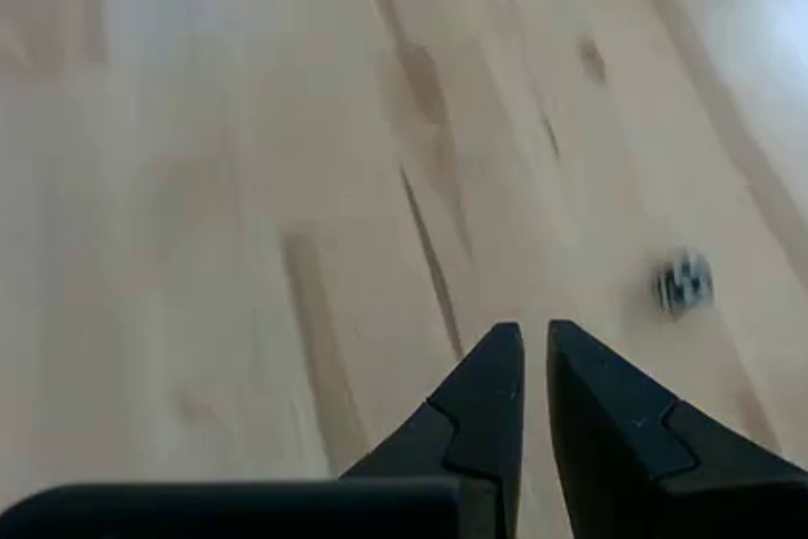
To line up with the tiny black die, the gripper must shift right.
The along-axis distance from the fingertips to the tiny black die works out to 0.094 m.
